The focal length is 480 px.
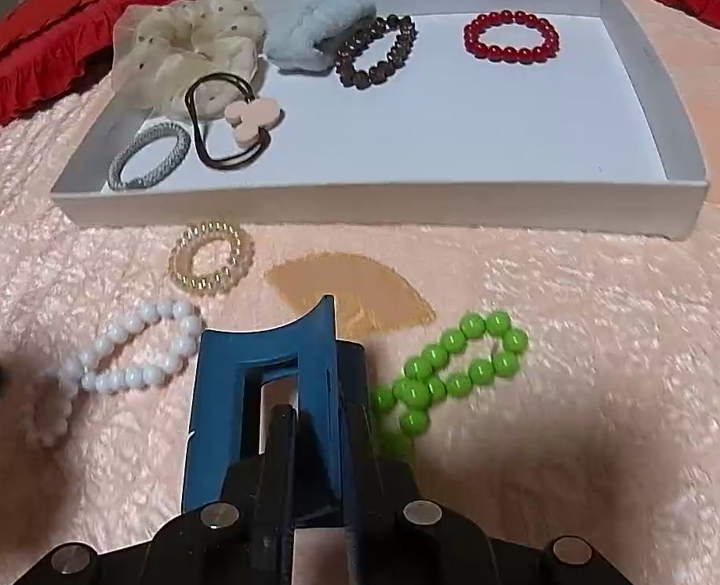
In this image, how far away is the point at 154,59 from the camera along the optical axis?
0.929 feet

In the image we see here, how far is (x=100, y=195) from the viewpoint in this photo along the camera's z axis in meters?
0.227

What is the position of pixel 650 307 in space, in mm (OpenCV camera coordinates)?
(114, 6, 165)

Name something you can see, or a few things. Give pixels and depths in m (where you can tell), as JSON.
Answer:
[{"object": "red bracelet", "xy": [510, 37]}, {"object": "green bead bracelet", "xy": [452, 368]}, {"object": "pink bow", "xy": [236, 121], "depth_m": 0.269}, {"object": "dark bracelet", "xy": [375, 52]}, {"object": "gold coil hair tie", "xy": [212, 259]}, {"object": "white tray", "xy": [381, 204], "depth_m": 0.197}]

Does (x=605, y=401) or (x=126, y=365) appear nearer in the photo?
(x=605, y=401)

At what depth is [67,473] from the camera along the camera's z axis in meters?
0.175

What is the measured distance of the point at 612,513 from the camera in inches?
5.13

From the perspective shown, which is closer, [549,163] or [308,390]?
[308,390]

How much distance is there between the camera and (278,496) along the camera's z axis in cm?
8.1

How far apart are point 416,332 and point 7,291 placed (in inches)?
10.02

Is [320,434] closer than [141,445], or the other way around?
[320,434]

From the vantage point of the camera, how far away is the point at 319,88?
0.278 metres

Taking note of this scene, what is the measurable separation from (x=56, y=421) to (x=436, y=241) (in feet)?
0.633

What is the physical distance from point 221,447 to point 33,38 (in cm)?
46.7

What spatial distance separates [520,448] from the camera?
0.493 feet

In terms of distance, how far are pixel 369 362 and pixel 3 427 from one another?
7.59 inches

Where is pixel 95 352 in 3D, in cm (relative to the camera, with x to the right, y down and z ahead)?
(-12.6, 2.9, 20.5)

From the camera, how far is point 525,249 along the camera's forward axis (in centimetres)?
19.1
